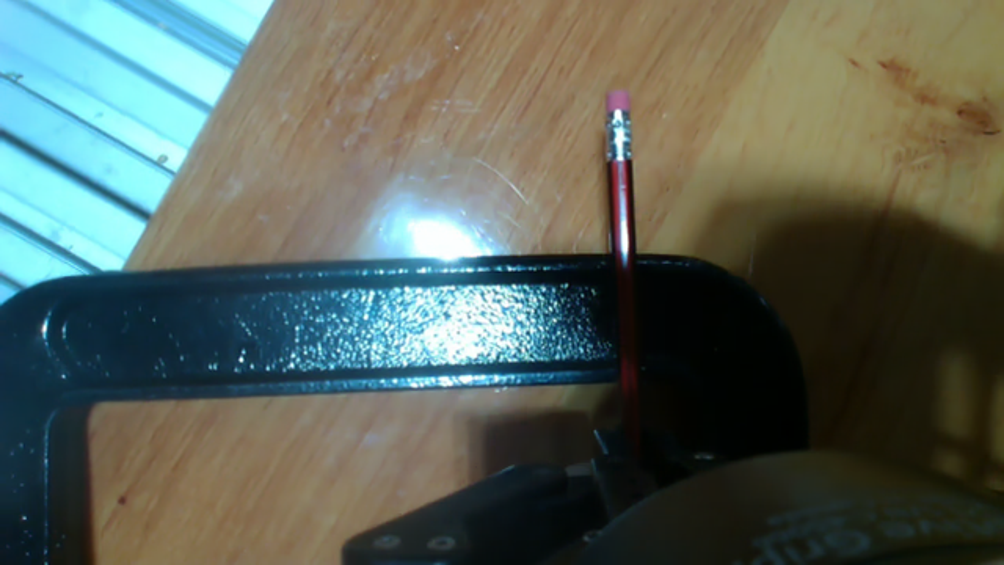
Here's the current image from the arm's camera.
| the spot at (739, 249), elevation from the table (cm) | 0 |
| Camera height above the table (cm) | 26 |
